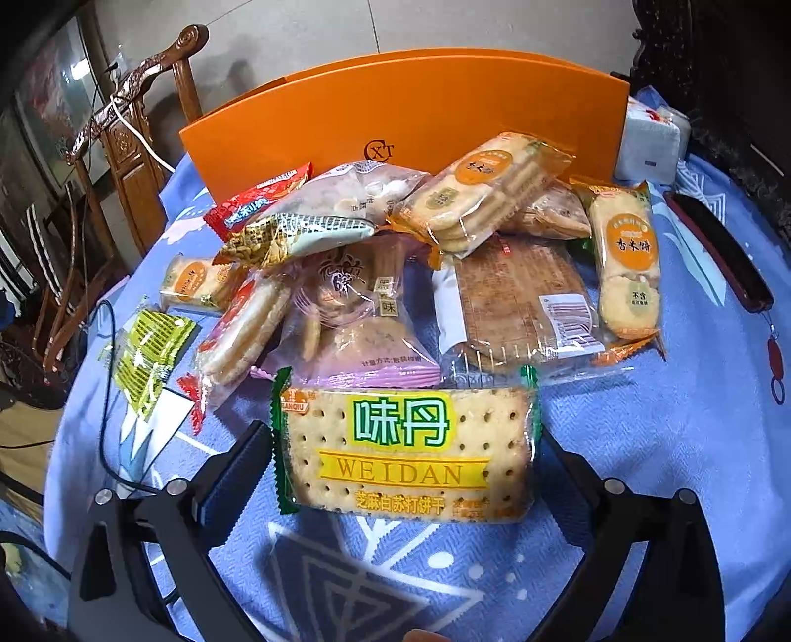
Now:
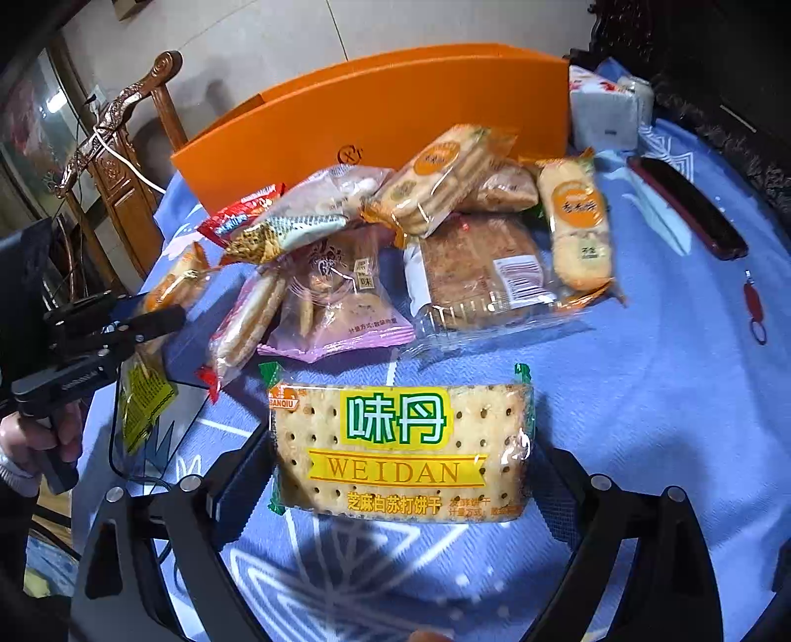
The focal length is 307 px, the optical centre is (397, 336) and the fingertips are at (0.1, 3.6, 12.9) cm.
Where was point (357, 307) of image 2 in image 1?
[374, 334]
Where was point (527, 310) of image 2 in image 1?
[574, 361]
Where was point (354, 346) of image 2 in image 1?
[366, 383]
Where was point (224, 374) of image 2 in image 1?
[210, 392]
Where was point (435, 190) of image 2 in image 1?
[481, 204]
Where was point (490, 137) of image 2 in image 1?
[545, 151]
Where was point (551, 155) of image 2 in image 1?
[603, 182]
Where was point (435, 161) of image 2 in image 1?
[481, 171]
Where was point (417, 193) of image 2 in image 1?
[460, 204]
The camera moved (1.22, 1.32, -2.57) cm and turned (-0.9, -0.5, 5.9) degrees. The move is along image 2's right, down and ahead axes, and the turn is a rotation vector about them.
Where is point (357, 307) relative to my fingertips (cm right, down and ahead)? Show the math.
In image 1: (374, 334)
Lens distortion: small
With the camera's turn undone = (374, 334) rotated by (0.9, 0.5, -5.9) degrees = (376, 331)
Parallax in y = 331 - 307 = 24 px
Pixels from centre = 331 - 336 = -5 px
Depth = (focal length · move down - pixels from centre · move ahead) / parallax = (307 · 1.32 - (-5) · (-2.57)) / 24 = (405.24 - 12.85) / 24 = 392.39 / 24 = 16.3 cm
Right of the camera = (x - centre x) · depth / focal length = (357 - 397) · 16.3 / 307 = -2.1 cm
Down from the camera = (y - centre y) · depth / focal length = (307 - 336) · 16.3 / 307 = -1.5 cm
Offset = (right, down, depth) - fingertips = (-2.1, -1.5, 16.3) - (0.1, 3.6, 12.9) = (-2.2, -5.1, 3.4) cm
Between the fingers? no
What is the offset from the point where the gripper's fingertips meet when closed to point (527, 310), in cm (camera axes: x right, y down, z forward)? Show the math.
In image 1: (574, 361)
Lens distortion: too large to triangulate
Depth ≈ 13.4 cm
Right of the camera ≈ 6.1 cm
Down from the camera ≈ -1.2 cm
Offset = (right, down, depth) - fingertips = (6.1, -1.2, 13.4) - (0.1, 3.6, 12.9) = (6.0, -4.8, 0.5) cm
Between the fingers? no
